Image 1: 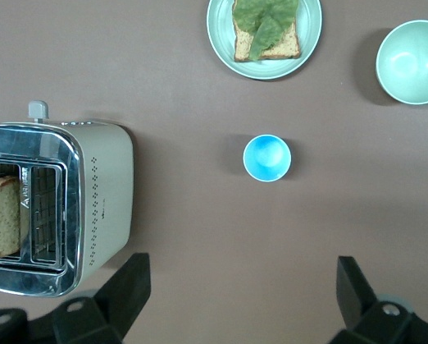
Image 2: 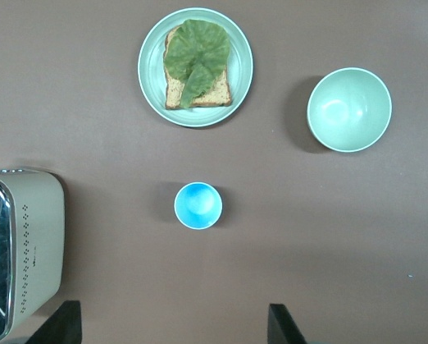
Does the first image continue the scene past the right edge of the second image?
No
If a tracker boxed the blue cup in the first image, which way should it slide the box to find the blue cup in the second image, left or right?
Left
